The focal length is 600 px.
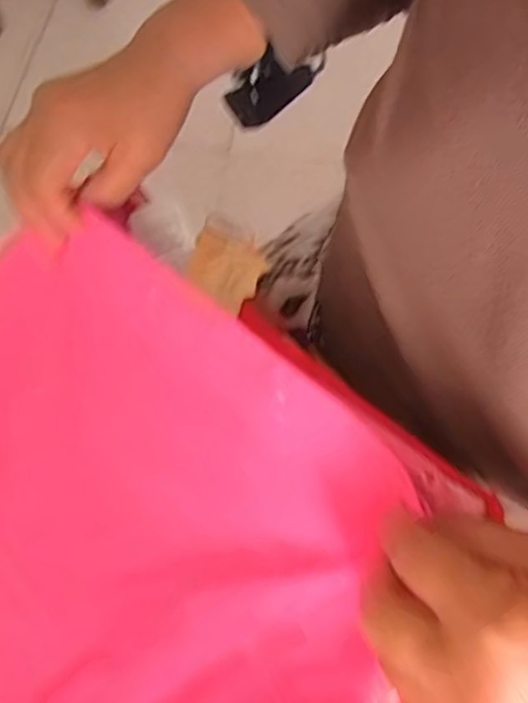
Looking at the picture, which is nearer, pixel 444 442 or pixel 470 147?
pixel 470 147

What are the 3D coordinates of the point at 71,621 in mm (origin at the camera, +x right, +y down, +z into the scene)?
(-88, 121, 314)

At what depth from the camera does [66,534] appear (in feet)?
1.063

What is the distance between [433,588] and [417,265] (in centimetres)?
13.8

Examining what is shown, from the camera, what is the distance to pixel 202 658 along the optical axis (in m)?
0.305

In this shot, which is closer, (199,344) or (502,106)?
(502,106)

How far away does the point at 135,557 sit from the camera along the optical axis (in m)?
0.319

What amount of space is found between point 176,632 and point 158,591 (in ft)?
0.064

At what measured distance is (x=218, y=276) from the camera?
356mm

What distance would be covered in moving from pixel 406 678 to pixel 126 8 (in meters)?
1.330

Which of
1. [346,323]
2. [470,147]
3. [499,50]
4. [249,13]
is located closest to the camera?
[499,50]

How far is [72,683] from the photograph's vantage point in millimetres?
306

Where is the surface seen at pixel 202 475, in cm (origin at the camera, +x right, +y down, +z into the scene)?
(-3.0, 5.9, 31.9)

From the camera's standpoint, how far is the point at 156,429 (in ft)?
1.070

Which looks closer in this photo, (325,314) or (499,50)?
(499,50)

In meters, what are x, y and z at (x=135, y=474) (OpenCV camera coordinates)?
(-0.063, 0.059, 0.325)

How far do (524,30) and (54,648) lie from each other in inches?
12.90

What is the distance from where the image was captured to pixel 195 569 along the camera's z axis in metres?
0.316

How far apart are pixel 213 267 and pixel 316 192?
2.106 feet

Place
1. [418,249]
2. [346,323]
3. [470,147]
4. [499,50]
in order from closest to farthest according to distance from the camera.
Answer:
[499,50] < [470,147] < [418,249] < [346,323]

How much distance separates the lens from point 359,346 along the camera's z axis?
0.402 m

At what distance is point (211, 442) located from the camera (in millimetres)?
319

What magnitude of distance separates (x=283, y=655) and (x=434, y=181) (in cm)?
22.3
